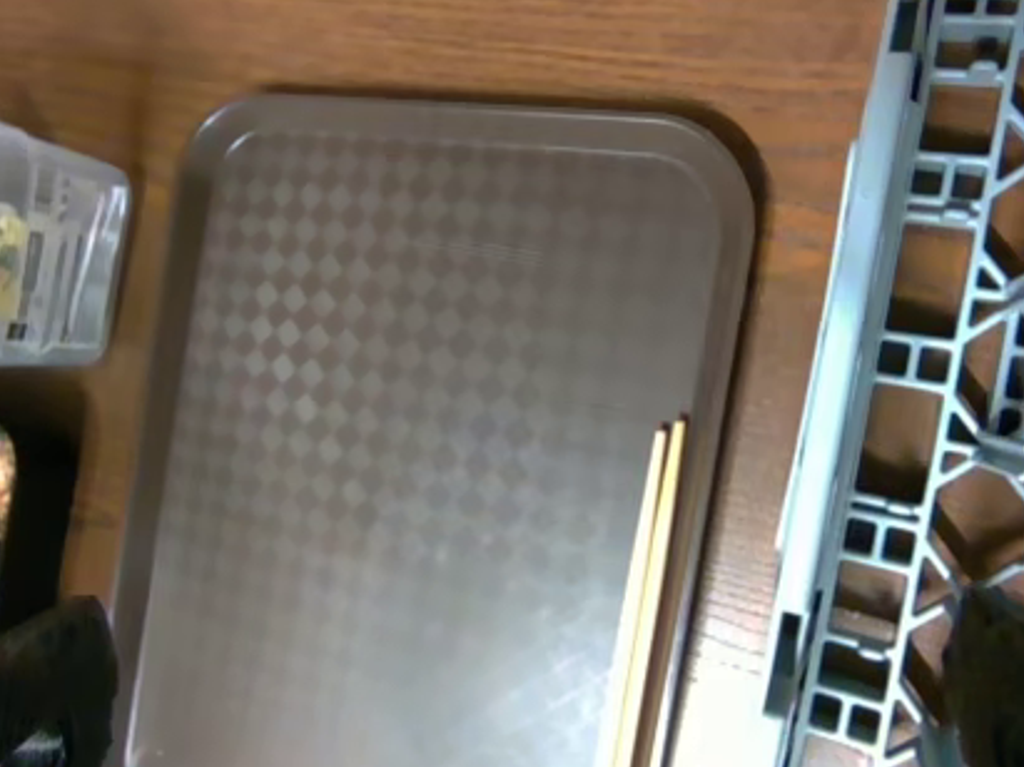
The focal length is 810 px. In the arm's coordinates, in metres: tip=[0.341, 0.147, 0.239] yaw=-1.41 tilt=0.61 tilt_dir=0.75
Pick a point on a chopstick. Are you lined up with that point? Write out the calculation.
Chopstick: pixel (629, 641)
Where the gripper would land if it went straight down: (760, 494)
Error right in the image ~ -0.054 m
Error up in the image ~ -0.063 m
Image right, in the arm's axes = (cos(yaw), sin(yaw)) = (cos(-1.41), sin(-1.41)) = (0.160, -0.987)
Image up, in the arm's axes = (-sin(yaw), cos(yaw)) = (0.987, 0.160)
Move = error right * image right + error up * image up = -0.054 * (0.160, -0.987) + (-0.063) * (0.987, 0.160) = (-0.071, 0.043) m
Target = tip + move = (0.341, 0.147) + (-0.071, 0.043) = (0.270, 0.190) m
Distance to move = sqrt((-0.071)**2 + 0.043**2) = 0.083 m
Lined up (within 0.02 m)? 0.083 >= 0.02, so no
